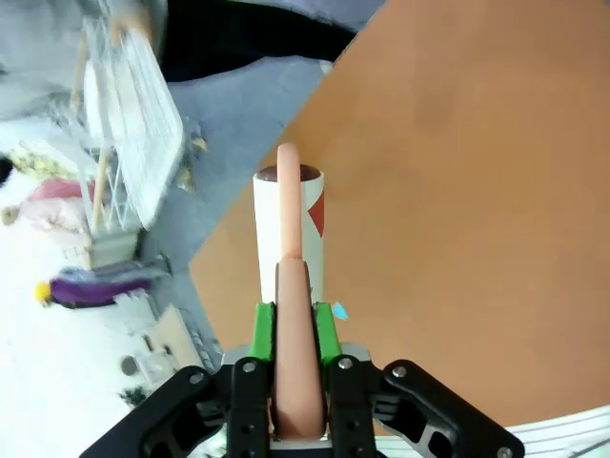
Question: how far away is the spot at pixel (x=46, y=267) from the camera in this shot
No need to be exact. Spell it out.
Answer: four hundred forty-seven centimetres

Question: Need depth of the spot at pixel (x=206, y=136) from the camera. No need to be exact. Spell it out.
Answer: two hundred fifty-six centimetres

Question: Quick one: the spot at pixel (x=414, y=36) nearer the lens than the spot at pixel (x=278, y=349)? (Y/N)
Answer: N

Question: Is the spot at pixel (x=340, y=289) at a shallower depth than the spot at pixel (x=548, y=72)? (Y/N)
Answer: N

